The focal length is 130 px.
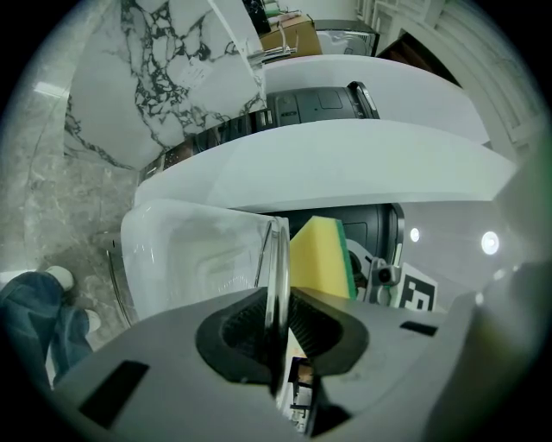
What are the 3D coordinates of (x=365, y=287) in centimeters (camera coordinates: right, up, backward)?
(11.6, -8.7, -14.2)

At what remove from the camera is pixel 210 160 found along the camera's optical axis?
366mm

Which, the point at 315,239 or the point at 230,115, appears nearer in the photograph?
the point at 315,239

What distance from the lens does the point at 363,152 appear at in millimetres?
264

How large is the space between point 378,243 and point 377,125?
504 millimetres

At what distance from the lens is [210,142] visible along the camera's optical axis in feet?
2.131

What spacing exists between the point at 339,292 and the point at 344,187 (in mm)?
257

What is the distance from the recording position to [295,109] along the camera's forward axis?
587mm

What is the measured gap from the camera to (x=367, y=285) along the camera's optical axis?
13.9 cm

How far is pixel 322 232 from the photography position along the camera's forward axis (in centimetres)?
10.4

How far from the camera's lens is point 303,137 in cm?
29.9

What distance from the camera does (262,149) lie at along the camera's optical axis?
0.324 m

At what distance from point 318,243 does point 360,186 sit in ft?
0.827

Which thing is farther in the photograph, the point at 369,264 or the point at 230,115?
the point at 230,115

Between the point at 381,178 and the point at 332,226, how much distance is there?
0.881ft

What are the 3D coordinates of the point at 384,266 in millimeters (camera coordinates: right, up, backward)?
(140, -60, -138)

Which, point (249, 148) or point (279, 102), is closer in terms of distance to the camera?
point (249, 148)

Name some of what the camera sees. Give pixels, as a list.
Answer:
- glass pot lid [194, 249]
